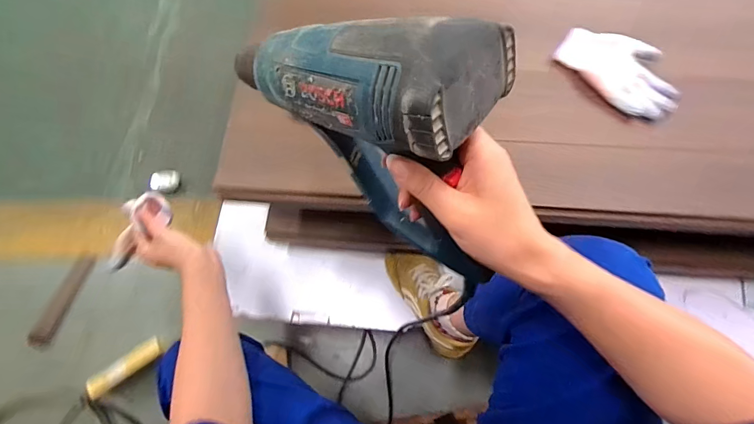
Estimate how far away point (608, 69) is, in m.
0.61
